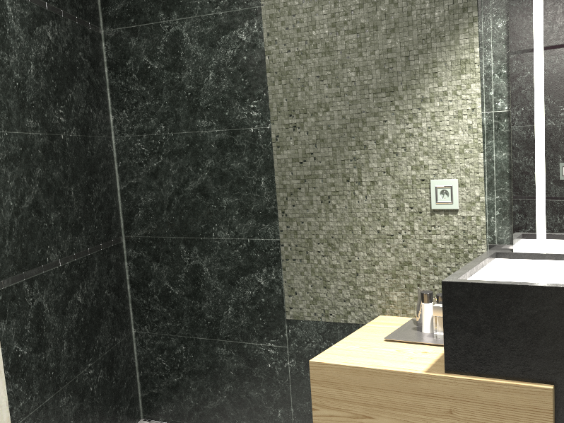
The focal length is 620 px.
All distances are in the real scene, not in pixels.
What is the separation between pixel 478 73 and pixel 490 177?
43 cm

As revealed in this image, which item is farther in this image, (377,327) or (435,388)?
(377,327)

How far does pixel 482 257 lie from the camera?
235cm

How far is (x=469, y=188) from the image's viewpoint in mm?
2532

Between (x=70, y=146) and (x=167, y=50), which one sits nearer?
(x=70, y=146)

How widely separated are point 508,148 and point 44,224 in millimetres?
1976

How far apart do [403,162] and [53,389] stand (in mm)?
1781

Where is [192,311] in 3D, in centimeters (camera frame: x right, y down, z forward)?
(-47, 54, 347)

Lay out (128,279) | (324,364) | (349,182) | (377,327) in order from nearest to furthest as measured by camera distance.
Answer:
(324,364)
(377,327)
(349,182)
(128,279)

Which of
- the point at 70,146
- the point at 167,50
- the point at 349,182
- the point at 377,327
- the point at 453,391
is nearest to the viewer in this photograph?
the point at 453,391

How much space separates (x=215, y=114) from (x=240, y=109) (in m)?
0.16

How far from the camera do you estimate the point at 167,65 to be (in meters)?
3.36

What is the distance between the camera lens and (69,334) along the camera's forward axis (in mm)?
2988

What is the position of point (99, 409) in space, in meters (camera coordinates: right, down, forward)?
(-0.89, 0.98, 3.23)

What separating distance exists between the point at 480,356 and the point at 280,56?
1711mm

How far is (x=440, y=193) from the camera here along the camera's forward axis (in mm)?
2604

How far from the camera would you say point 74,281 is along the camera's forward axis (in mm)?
3072

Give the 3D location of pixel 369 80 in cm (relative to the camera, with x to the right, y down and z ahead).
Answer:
(39, -58, 274)

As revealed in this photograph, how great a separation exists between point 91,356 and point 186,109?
1305 mm

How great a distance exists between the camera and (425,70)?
258cm

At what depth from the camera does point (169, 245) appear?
11.5 feet

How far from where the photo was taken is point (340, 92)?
2.83 m

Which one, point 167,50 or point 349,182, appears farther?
point 167,50
